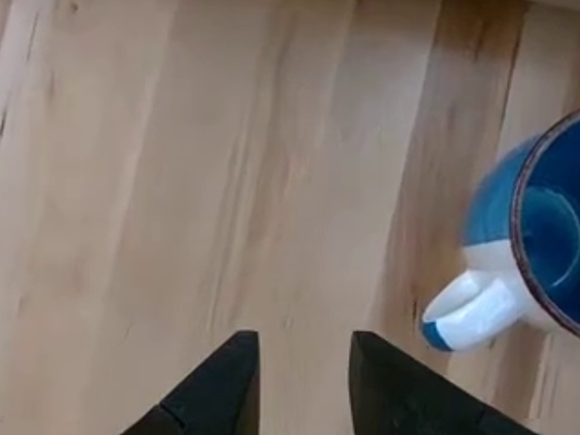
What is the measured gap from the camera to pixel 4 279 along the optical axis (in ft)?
0.98

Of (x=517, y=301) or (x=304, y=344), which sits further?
(x=304, y=344)

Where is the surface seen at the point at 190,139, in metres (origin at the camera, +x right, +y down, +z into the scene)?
(-0.052, -0.040, 0.307)

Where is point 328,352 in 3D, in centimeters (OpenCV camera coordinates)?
(1.9, 6.8, 29.6)

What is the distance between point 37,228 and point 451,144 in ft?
0.72

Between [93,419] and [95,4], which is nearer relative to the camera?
[93,419]

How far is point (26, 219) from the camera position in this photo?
0.30 meters

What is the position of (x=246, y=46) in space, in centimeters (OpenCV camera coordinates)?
(-2.3, -8.8, 31.2)

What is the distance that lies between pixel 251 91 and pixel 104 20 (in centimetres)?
8.7

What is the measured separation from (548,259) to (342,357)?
0.11 meters

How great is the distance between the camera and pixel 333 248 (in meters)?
0.30

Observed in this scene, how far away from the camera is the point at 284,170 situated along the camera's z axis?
0.30 m

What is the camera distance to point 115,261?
300 millimetres

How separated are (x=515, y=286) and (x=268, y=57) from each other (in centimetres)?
17.4

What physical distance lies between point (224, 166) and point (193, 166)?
16mm

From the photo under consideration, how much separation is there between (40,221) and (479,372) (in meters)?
0.24

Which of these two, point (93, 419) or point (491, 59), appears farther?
point (491, 59)

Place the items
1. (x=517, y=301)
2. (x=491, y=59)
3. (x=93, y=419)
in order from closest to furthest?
1. (x=517, y=301)
2. (x=93, y=419)
3. (x=491, y=59)

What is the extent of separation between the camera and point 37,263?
0.30 m

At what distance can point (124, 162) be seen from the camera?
305mm

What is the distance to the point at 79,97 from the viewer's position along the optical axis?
309 millimetres

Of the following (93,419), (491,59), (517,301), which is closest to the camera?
(517,301)

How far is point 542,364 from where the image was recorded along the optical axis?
0.30m
